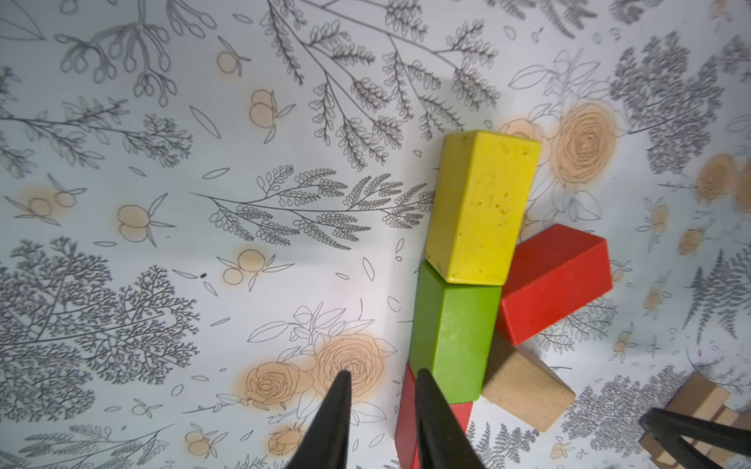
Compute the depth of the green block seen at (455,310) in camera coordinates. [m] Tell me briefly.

The depth of the green block seen at (455,310) is 0.118 meters.

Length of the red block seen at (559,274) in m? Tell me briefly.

End to end, the red block seen at (559,274) spans about 0.059 meters.

